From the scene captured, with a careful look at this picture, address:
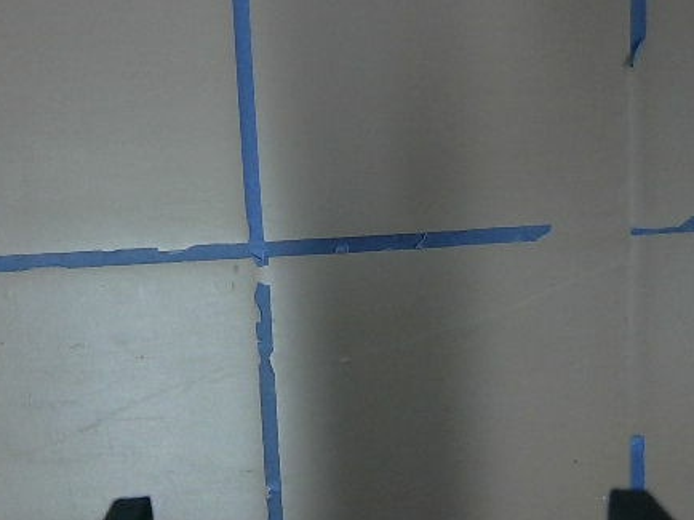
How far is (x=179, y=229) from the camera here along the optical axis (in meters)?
0.463

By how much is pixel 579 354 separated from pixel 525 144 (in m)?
0.141

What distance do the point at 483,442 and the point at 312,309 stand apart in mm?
144

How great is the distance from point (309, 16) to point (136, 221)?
16.6 cm

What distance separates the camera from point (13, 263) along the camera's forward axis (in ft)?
1.506

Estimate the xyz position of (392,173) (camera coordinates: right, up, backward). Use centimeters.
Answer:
(2.9, 5.4, -46.7)

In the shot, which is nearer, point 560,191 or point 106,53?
point 106,53

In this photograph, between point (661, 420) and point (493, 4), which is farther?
point (661, 420)

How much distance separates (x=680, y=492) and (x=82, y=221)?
1.413ft

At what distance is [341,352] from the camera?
0.480 metres

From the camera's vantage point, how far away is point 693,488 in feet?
1.668

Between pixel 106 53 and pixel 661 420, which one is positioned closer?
pixel 106 53

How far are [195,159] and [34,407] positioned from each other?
191mm

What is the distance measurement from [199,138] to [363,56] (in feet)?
0.374

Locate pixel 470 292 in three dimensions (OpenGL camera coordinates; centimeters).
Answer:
(7.9, -2.0, -48.1)

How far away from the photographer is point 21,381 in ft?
1.540

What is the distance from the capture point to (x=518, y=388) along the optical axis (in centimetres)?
49.1

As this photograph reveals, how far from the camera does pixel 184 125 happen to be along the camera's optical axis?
45.5 cm

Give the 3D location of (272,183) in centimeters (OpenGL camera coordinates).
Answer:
(-4.7, 4.8, -46.3)

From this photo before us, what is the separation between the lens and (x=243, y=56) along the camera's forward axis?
452 mm

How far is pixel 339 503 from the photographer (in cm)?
49.4
